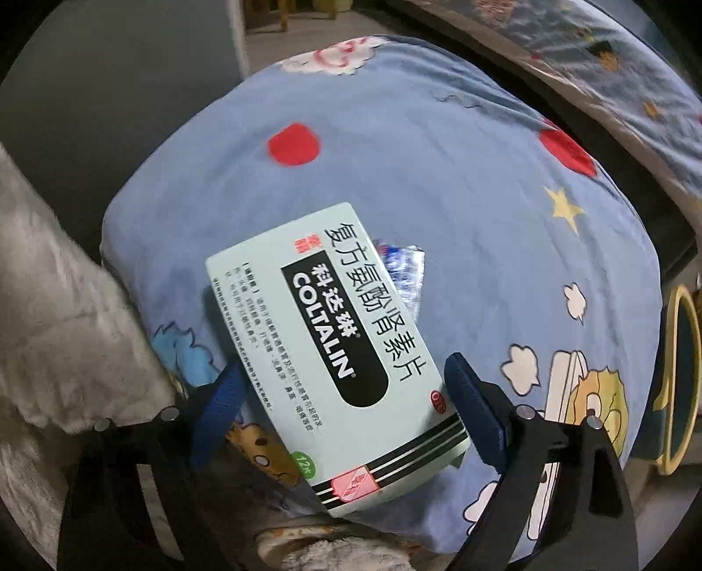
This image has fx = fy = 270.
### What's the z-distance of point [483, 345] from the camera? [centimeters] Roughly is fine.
roughly 14 cm

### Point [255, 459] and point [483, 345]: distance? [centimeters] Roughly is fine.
roughly 14 cm

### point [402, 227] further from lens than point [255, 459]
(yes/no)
yes

